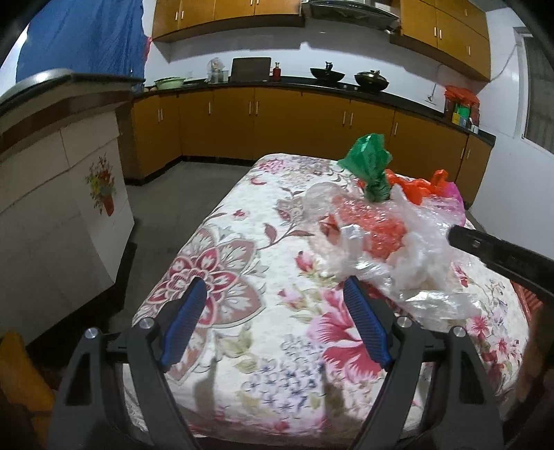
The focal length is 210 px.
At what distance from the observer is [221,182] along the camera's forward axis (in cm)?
160.0

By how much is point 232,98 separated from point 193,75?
0.979 meters

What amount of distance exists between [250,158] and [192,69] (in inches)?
56.68

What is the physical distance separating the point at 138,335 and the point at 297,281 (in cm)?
17.6

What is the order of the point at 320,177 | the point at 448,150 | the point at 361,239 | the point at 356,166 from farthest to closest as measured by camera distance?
the point at 448,150, the point at 320,177, the point at 356,166, the point at 361,239

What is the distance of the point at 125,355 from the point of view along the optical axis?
0.175 ft

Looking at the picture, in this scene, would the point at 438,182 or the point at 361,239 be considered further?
the point at 438,182

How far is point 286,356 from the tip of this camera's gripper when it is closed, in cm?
7.4

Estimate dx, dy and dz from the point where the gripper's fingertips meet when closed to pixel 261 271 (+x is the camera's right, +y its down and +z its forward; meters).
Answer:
(-0.015, 0.015, 0.096)

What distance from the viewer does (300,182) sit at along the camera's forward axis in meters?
0.424

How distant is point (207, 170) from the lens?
5.844ft

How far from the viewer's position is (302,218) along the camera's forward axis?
318 millimetres

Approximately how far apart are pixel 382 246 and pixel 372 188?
0.093m

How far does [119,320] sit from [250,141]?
5.255 ft

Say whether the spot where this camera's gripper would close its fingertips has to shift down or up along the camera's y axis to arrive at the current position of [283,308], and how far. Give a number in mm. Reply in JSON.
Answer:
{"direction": "down", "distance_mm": 43}

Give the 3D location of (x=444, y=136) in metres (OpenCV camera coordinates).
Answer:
(1.444, -0.766, 1.266)

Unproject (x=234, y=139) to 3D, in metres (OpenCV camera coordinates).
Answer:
(-0.357, -0.753, 1.718)

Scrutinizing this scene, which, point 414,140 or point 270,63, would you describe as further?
point 270,63

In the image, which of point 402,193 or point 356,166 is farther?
point 356,166

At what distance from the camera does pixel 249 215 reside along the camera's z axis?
31.7cm

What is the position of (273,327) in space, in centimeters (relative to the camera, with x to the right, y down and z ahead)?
(-0.2, 9.0, 17.3)

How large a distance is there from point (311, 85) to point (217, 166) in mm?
1101

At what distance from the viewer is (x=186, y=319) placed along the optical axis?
0.267 ft

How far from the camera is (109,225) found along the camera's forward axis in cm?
59.5

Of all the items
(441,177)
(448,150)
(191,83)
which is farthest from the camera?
(191,83)

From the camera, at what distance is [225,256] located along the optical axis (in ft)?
0.791

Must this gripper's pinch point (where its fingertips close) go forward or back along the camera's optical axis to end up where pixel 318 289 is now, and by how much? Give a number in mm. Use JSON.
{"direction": "forward", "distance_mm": 79}
